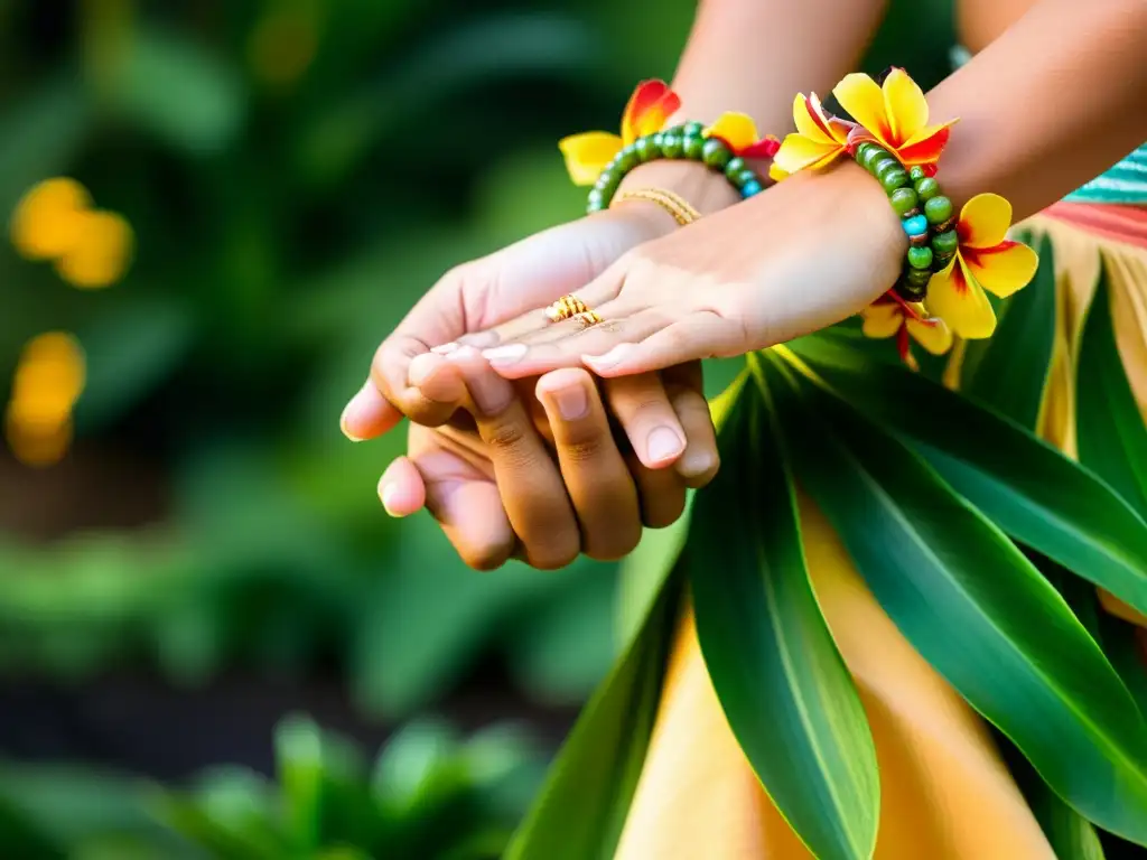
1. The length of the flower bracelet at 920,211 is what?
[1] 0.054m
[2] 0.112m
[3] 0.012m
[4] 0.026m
2
